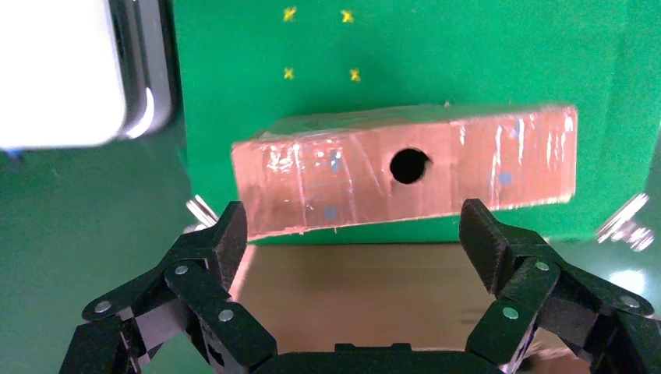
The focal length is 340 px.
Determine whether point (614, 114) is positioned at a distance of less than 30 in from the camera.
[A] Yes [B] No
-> A
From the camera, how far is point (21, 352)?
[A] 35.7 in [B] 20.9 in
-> B
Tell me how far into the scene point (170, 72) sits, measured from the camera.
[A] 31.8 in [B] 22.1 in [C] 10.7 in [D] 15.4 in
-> D
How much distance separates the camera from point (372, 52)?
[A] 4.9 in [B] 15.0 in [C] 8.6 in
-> B
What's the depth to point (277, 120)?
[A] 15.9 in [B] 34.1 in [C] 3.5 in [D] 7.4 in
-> A
